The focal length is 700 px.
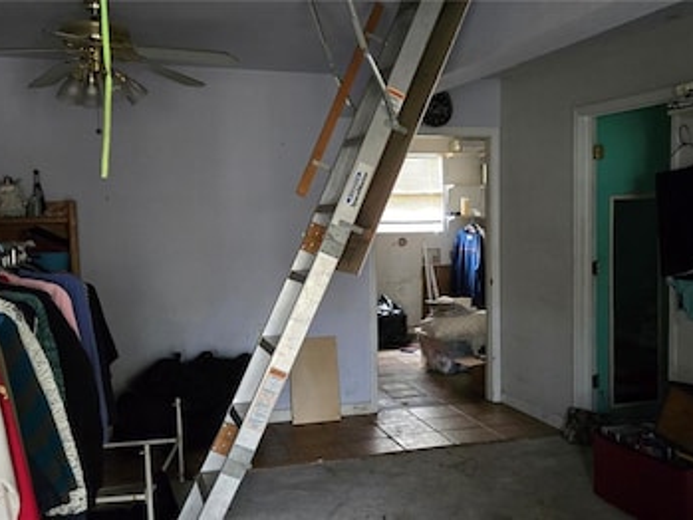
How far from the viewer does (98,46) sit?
258 centimetres

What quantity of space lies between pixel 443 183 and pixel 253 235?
3.77m

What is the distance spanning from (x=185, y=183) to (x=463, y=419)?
2352mm

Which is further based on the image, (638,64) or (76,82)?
(638,64)

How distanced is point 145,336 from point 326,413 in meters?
1.26

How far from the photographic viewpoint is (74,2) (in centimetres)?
300

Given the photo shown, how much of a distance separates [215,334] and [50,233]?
1.15m

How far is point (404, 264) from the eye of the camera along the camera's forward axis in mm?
7800

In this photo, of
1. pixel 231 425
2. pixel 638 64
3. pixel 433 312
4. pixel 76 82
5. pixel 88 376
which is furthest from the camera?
pixel 433 312

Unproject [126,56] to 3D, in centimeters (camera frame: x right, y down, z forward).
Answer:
(-85, -79, 279)

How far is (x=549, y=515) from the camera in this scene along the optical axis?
3124mm

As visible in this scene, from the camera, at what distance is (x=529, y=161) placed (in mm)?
4588

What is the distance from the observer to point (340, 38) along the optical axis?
3.52 m

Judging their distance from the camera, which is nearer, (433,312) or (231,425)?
(231,425)

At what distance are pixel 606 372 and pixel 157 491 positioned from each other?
2.69 m

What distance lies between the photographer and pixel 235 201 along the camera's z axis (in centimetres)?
453

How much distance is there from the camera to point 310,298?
2.27 meters

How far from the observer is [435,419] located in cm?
464

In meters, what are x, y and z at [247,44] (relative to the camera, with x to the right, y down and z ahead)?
(-0.52, -1.14, 3.76)

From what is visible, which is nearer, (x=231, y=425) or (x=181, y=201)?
(x=231, y=425)

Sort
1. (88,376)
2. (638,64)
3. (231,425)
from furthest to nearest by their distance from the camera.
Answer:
(638,64), (231,425), (88,376)

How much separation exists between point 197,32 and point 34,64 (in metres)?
1.28

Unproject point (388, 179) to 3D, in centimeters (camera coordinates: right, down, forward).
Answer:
(14, -26, 228)
